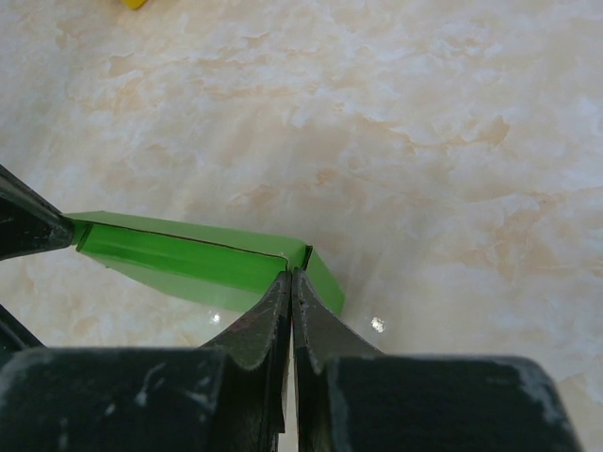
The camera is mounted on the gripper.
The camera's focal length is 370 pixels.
1. distance camera point [469, 148]
(Unit: centimeters)
23.5 centimetres.
2. Estimate, in the real 3D scene, the distance from point [177, 395] to point [149, 274]. (Unit: centimeters)
17.9 centimetres.
3. In terms of distance to the camera, which is greater: point [441, 233] or point [273, 37]?
Point [273, 37].
4. camera to point [278, 341] distance pls
(Unit: centimeters)
8.0 centimetres.
